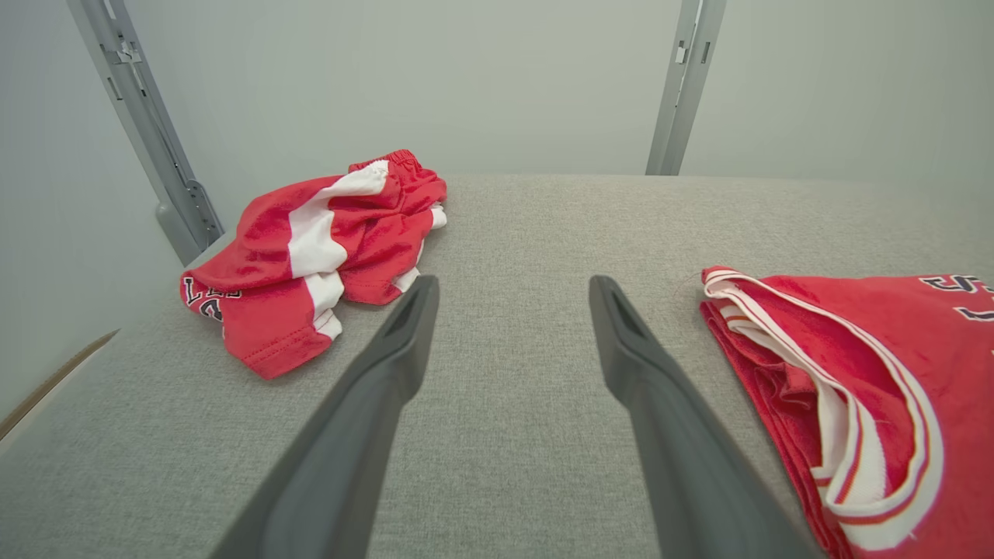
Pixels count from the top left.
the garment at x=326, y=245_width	98mm
